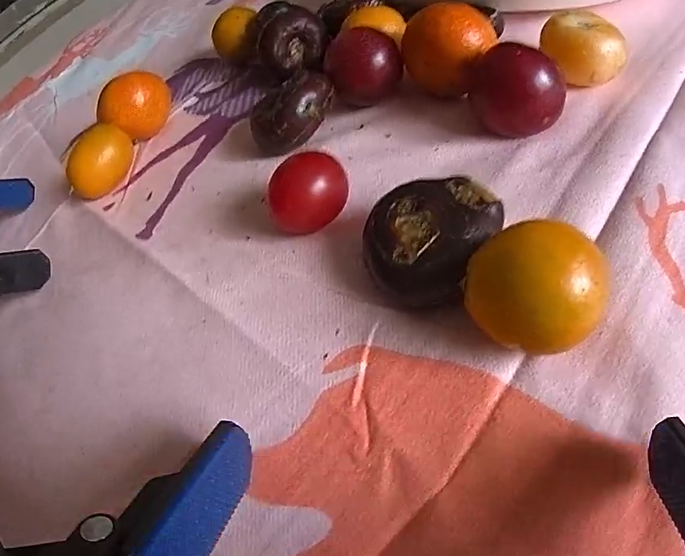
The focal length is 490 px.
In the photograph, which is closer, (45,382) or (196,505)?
(196,505)

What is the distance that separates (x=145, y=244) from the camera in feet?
0.676

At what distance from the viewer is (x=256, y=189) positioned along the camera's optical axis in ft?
0.694

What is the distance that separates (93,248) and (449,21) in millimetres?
192

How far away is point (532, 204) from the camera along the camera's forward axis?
6.46 inches

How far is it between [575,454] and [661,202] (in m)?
0.100

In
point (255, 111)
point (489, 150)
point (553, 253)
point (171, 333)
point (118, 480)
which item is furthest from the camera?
point (255, 111)

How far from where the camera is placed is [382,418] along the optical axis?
5.10 inches

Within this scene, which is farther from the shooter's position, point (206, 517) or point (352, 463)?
point (352, 463)

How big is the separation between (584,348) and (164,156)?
22.9cm

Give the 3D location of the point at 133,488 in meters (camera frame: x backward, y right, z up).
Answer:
(-0.132, -0.067, -0.062)

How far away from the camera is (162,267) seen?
192 mm

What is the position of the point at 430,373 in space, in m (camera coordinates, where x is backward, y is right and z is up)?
(-0.135, 0.024, -0.027)

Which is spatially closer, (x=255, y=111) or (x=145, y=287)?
(x=145, y=287)

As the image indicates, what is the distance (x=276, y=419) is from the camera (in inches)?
5.39

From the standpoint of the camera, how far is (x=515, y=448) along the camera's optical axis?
0.375 ft

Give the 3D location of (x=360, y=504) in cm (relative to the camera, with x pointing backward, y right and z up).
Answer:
(-11.5, 0.2, -5.7)

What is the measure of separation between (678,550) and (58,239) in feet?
0.948

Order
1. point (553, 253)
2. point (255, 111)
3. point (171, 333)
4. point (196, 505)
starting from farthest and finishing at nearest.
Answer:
1. point (255, 111)
2. point (171, 333)
3. point (553, 253)
4. point (196, 505)

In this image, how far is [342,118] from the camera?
0.750ft

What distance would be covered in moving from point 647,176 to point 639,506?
0.123 meters

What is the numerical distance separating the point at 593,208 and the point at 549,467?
9.4 centimetres

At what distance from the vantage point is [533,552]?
9.6 centimetres
